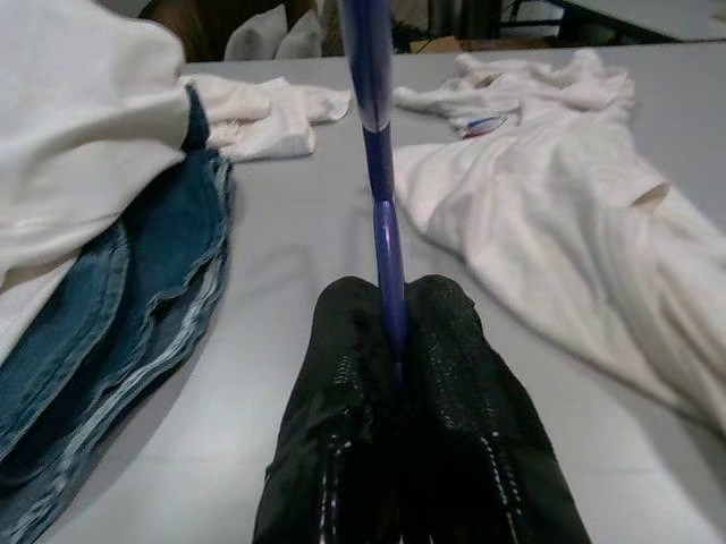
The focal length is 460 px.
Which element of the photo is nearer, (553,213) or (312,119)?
(553,213)

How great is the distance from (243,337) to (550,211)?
180 millimetres

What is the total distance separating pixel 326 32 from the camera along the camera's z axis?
4.225 ft

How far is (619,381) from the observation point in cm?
19.2

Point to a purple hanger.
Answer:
(374, 137)

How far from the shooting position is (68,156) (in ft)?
0.809

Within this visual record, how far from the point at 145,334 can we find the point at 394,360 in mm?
169

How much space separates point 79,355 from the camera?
188 millimetres

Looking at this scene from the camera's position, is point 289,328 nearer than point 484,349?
No

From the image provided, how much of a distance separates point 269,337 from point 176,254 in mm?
84

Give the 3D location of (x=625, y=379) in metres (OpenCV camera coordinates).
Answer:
(0.110, 0.044, 0.190)

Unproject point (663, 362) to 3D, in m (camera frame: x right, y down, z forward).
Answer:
(0.121, 0.035, 0.184)

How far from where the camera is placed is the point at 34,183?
9.05 inches

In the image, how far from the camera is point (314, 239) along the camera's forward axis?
0.294 metres

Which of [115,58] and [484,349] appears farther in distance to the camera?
[115,58]

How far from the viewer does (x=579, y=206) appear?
0.794ft

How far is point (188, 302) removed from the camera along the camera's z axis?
0.239 metres

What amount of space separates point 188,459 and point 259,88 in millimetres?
415
